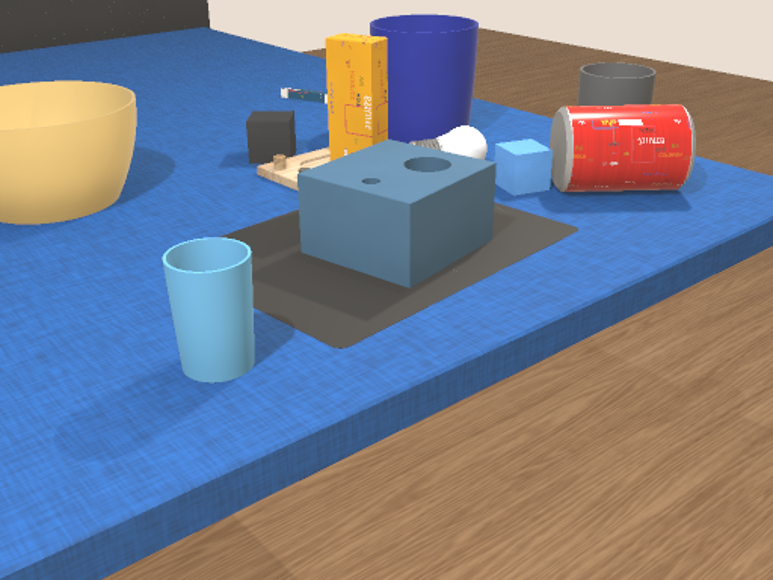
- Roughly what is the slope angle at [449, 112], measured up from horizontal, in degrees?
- About 85 deg.
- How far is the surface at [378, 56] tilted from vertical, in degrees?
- About 0 deg.
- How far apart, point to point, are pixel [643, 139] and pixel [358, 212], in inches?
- About 11 in.
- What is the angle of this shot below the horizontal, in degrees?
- About 26 deg.
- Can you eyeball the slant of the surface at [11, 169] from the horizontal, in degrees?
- About 77 deg.
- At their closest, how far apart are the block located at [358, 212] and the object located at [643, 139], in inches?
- About 4 in.
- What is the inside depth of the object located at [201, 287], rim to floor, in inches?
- About 3 in.
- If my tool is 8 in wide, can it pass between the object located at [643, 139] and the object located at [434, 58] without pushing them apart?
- No.
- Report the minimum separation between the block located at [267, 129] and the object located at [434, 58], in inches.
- About 3 in.
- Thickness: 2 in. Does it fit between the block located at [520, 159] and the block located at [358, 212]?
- Yes.
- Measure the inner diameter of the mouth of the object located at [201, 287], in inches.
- About 2 in.
